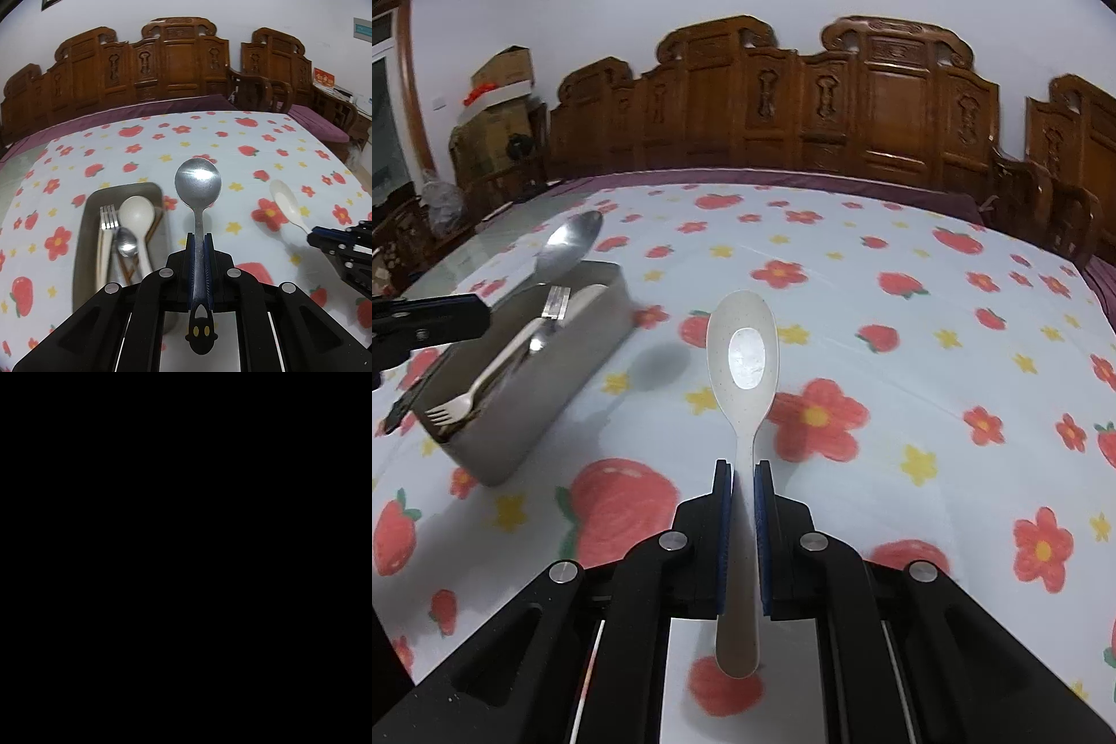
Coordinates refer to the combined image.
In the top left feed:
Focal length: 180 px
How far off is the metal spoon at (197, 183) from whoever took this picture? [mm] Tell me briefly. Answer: The metal spoon at (197, 183) is at a depth of 151 millimetres.
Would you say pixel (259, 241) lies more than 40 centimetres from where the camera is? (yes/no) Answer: No
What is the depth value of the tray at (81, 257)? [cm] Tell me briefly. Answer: Looking through the camera, the tray at (81, 257) is about 18.5 centimetres away.
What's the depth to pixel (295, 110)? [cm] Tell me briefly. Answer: Pixel (295, 110) is at a depth of 98.5 centimetres.
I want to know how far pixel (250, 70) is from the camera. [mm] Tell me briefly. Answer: Pixel (250, 70) appears at a camera distance of 1071 millimetres.
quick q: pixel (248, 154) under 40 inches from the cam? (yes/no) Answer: Yes
